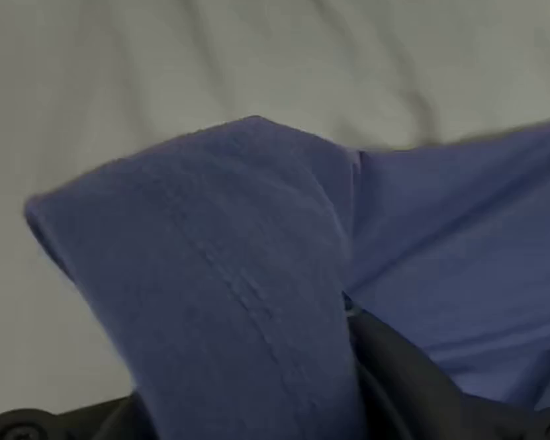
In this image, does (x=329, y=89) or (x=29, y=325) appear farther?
(x=329, y=89)

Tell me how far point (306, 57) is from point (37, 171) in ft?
0.57

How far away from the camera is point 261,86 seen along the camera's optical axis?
20.5 centimetres

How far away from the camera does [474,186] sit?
6.69 inches

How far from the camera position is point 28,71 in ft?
0.68

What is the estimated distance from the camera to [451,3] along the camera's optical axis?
0.24m

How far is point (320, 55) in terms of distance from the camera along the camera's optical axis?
0.21 m

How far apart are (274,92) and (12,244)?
6.63 inches

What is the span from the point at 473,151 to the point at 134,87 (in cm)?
19.9

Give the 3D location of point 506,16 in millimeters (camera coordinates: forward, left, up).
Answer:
(243, -197, 161)

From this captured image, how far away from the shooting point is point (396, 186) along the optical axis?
17.3cm

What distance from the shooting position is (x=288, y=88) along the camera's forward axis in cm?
20.4

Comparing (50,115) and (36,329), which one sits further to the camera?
(50,115)

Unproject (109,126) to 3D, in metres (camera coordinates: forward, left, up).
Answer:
(0.195, 0.094, 0.049)

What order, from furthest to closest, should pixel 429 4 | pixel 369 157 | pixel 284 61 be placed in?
pixel 429 4 → pixel 284 61 → pixel 369 157

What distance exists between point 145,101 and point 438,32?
207 mm

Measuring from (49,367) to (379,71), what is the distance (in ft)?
0.80

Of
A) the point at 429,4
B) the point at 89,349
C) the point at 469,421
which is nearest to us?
the point at 469,421

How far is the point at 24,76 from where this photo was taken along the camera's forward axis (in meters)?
0.21

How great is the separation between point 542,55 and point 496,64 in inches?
2.23

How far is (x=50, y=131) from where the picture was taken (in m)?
0.19

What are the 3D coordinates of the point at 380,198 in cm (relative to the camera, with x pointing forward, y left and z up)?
(16.9, -4.9, 0.9)

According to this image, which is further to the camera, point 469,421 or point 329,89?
point 329,89
